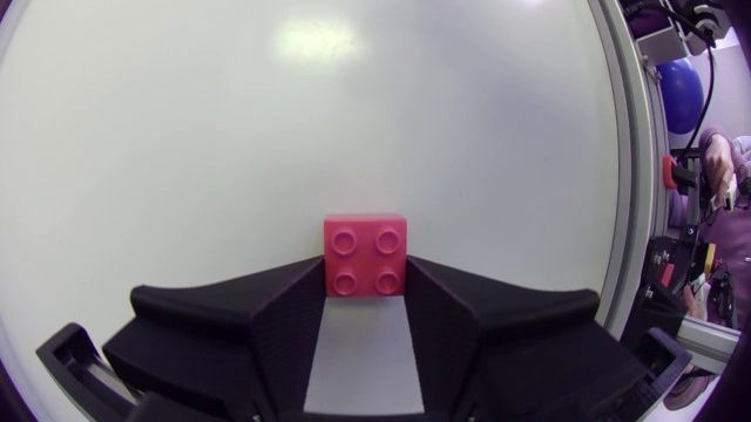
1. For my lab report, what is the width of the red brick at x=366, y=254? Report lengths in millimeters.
approx. 31 mm
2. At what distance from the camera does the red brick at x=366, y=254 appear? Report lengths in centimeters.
approx. 9.8 cm
